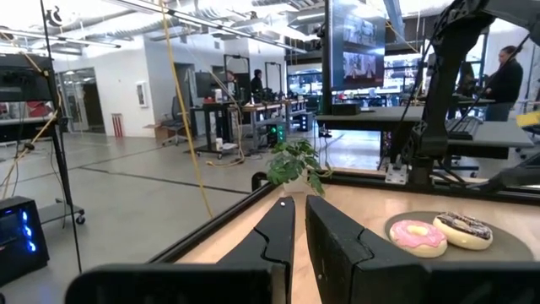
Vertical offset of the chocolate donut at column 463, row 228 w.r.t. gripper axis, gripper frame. 19.9 centimeters down
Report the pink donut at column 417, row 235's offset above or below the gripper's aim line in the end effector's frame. 20.7 centimeters down
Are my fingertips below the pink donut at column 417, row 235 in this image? No
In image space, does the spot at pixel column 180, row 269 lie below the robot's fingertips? Yes
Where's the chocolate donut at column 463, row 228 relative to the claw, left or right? Right
